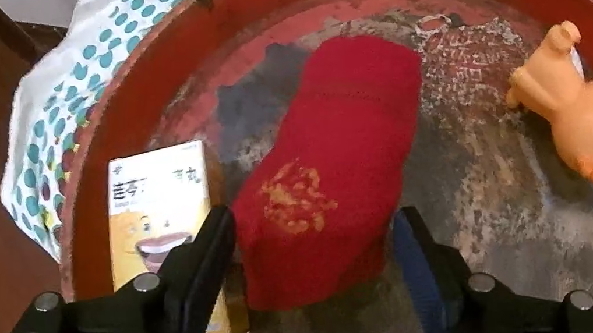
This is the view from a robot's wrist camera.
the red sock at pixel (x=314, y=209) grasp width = 5.2 cm
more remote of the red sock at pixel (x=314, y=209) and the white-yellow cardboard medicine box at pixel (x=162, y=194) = The white-yellow cardboard medicine box
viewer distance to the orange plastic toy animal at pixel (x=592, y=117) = 11.8 cm
